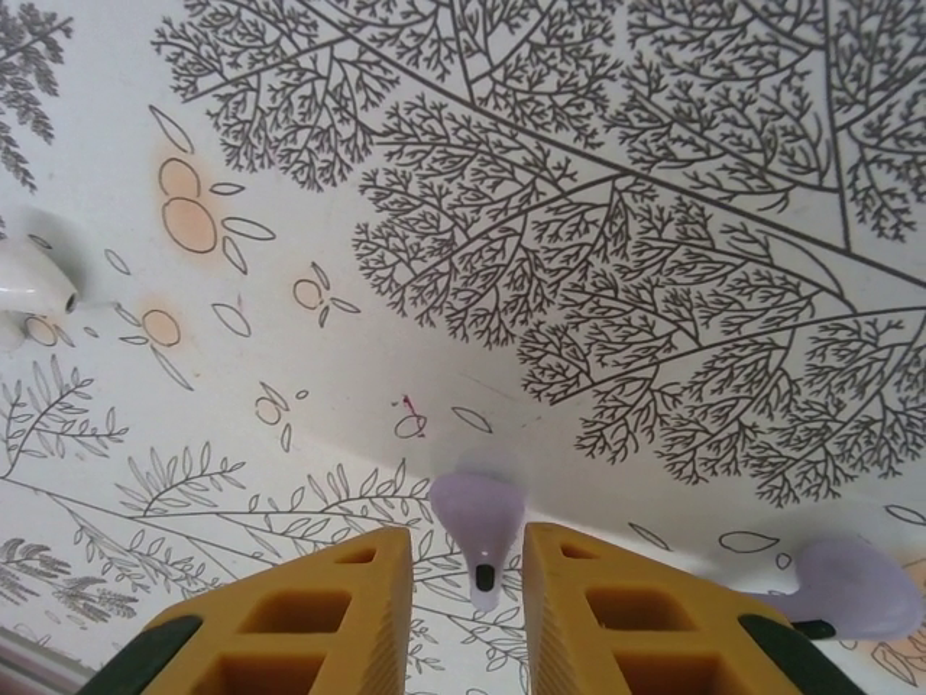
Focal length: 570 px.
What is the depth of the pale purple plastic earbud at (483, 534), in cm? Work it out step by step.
Real span ≈ 1.3 cm
Endpoints: (457, 546), (522, 517)
Apparent span = sqrt((522 - 457)^2 + (546 - 517)^2) = 71 px
Distance from the camera = focal length * real span / apparent span = 570 * 1.3 / 71 = 10.4 cm
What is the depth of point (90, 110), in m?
0.096
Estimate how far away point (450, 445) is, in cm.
10.3
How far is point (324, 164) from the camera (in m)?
0.087
